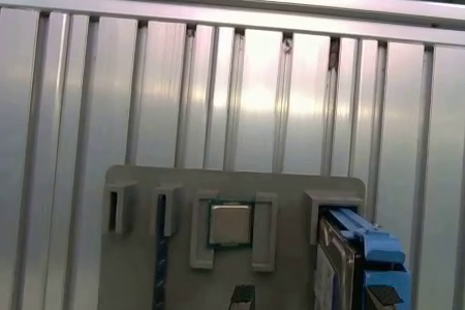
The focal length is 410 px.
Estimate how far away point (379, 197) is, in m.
0.341
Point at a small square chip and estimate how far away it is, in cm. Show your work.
Position in the image: (228, 223)
Edges: (230, 204), (230, 246)
Size in pixels = 246 - 204 = 42 px
Actual size ≈ 3.3 cm
Distance from the camera = focal length * actual size / size in pixels = 410 * 3.3 / 42 = 32.2 cm
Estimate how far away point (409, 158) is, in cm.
34.3
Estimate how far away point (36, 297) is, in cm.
32.6
